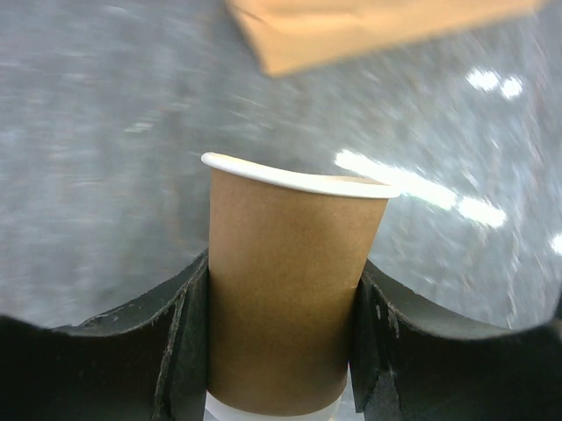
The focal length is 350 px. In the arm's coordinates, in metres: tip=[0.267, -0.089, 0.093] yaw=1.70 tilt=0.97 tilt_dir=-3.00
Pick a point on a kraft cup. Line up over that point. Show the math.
Kraft cup: at (291, 234)
Where the gripper would land: (282, 254)
Gap right in the picture ≈ 0.005 m
Gap up in the picture ≈ 0.007 m
Picture right, in the arm's axes = (cos(yaw), sin(yaw)) = (cos(1.70), sin(1.70)) = (-0.129, 0.992)
Picture up, in the arm's axes = (-sin(yaw), cos(yaw)) = (-0.992, -0.129)
Move = gap right × picture right + gap up × picture up = 0.005 × (-0.129, 0.992) + 0.007 × (-0.992, -0.129) = (-0.008, 0.004) m
Target = tip + move = (0.267, -0.089) + (-0.008, 0.004) = (0.259, -0.085) m
Distance to move = √((-0.008)² + 0.004²) = 0.009 m
Lined up to begin with (within 0.02 m)? 0.009 < 0.02, so yes
